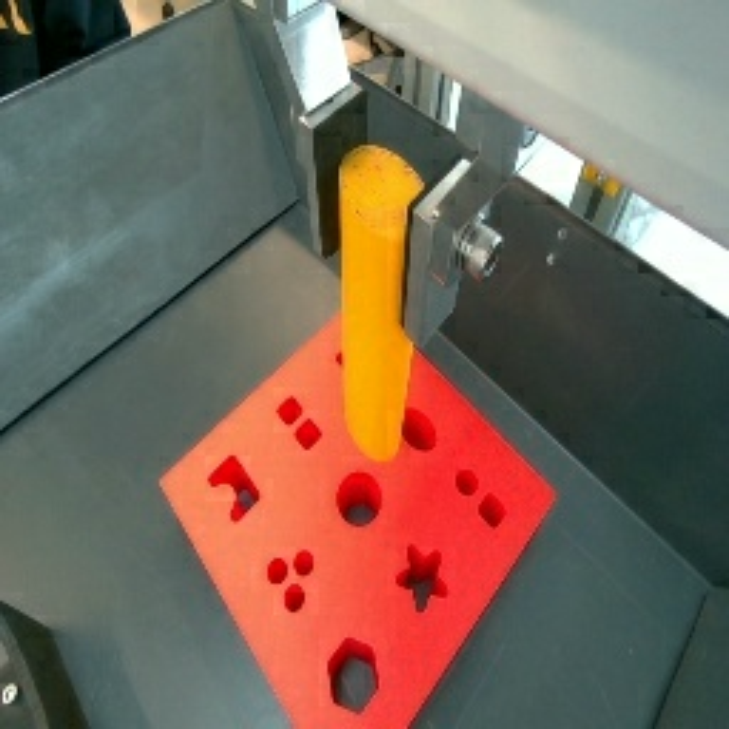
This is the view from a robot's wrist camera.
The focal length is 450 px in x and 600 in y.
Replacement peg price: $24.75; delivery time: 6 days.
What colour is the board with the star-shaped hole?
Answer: The board is red.
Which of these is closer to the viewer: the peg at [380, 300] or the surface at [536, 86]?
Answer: the surface at [536, 86]
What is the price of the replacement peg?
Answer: $24.75
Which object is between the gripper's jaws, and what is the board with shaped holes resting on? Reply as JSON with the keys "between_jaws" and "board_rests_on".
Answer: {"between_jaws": "peg", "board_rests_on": "bin floor"}
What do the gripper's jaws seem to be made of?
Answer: Metal
